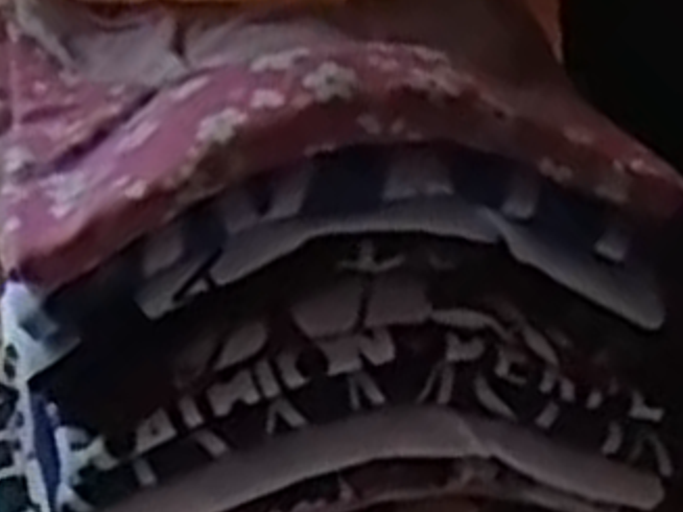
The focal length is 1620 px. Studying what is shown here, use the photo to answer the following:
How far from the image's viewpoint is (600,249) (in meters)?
0.55

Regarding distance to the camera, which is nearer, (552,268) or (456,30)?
(552,268)

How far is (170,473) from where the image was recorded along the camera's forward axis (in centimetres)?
54.8

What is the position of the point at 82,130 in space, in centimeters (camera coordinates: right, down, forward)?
(-8.8, -4.2, 56.5)

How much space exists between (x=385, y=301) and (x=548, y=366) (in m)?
0.07

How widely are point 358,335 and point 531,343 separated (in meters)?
0.06

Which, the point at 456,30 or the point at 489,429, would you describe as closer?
the point at 489,429

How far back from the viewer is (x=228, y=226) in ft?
1.72

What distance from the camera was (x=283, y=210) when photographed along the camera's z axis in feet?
1.72

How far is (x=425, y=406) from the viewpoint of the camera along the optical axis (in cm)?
55.8

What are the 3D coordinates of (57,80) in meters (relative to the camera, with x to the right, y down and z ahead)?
(-0.106, -0.065, 0.625)

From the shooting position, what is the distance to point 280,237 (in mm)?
528

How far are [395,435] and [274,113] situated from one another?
12.3 centimetres

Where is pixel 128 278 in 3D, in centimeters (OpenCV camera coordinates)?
(-6.7, 0.8, 52.3)

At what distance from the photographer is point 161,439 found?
21.44 inches

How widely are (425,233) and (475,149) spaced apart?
0.111 ft

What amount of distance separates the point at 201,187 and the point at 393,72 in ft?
0.23

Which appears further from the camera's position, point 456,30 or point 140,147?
point 456,30

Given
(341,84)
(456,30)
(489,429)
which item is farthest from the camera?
(456,30)

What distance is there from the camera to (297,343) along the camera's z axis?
54.4 cm

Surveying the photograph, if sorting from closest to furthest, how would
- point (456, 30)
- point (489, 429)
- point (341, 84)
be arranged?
point (341, 84) → point (489, 429) → point (456, 30)

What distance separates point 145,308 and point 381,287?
3.11 inches

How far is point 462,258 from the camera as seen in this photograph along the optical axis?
0.55m
